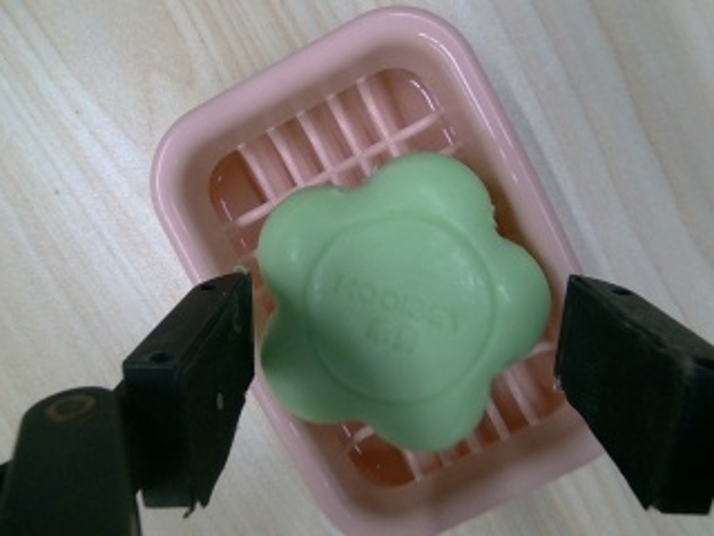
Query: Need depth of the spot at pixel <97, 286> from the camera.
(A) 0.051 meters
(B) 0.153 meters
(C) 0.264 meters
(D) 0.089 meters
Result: B
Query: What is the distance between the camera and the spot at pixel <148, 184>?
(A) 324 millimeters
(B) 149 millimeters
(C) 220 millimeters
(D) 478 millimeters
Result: B
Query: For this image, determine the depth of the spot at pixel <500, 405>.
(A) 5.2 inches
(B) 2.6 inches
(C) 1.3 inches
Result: A
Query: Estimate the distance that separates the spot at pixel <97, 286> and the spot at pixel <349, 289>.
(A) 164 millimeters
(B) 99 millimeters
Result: B
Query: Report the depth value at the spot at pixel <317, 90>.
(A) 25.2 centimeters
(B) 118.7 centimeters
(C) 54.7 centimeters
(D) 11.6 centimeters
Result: D
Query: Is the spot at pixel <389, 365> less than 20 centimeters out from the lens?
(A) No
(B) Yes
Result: B
